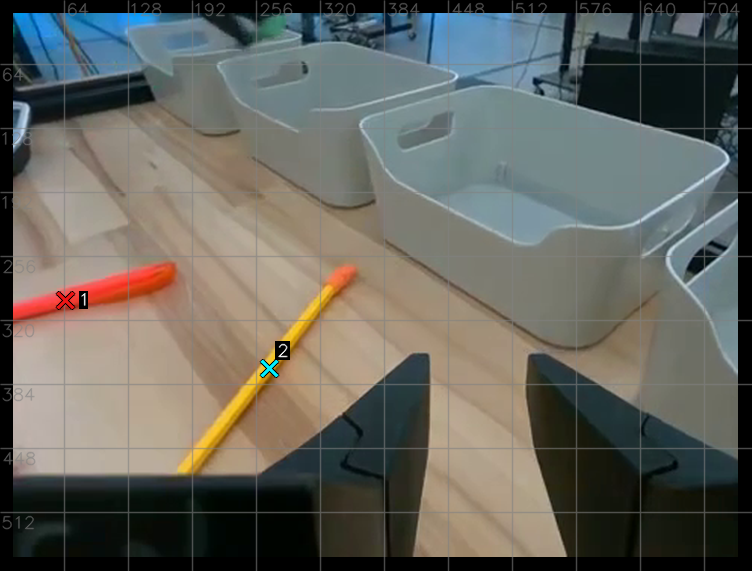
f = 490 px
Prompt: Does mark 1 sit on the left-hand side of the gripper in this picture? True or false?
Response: true

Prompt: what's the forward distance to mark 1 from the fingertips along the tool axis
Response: 175 mm

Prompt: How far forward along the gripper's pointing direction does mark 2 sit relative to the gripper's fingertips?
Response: 123 mm

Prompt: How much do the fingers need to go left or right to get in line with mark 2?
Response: 98 mm to the left

